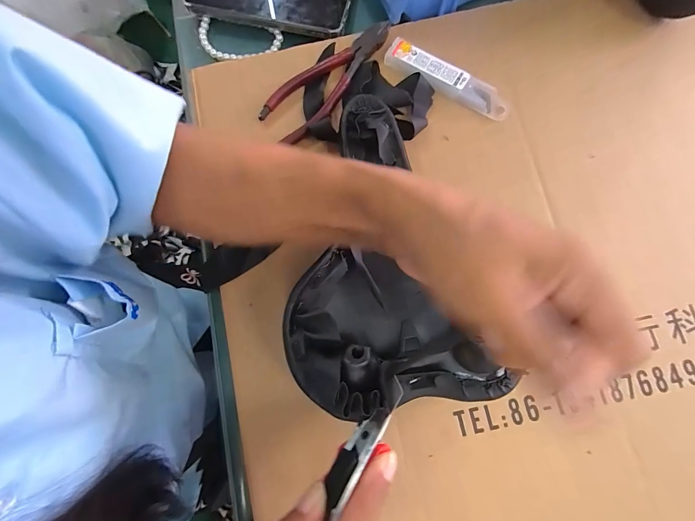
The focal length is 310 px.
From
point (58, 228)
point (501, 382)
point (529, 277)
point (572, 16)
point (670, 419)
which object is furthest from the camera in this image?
point (670, 419)

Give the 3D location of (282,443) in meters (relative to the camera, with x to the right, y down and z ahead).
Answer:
(-0.051, 0.143, 0.242)

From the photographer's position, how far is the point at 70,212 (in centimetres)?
16.5

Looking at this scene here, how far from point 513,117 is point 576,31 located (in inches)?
4.25

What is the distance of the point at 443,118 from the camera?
0.955 feet

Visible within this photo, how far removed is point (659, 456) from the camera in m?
0.37

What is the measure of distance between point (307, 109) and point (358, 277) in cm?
17.5

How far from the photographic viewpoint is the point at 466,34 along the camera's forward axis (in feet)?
1.00

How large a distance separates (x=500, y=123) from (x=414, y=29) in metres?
0.13

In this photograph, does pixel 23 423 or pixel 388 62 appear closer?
pixel 23 423

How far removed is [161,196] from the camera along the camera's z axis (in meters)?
0.21

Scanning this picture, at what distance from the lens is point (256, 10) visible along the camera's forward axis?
1.024 feet

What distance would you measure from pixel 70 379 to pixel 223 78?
0.980 ft

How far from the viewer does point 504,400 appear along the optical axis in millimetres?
251

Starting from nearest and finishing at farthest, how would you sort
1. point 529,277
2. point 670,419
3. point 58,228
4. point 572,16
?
1. point 529,277
2. point 58,228
3. point 572,16
4. point 670,419

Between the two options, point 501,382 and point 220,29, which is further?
point 220,29

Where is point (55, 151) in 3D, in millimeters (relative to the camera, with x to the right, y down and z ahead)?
(-139, -52, 148)

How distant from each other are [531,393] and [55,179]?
1.118 feet

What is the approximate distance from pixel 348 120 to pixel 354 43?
0.336ft

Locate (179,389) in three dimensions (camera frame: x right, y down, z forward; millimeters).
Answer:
(-163, 125, 300)

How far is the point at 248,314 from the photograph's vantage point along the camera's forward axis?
269mm

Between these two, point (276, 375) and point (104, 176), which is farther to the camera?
point (276, 375)

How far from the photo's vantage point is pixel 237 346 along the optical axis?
0.881ft
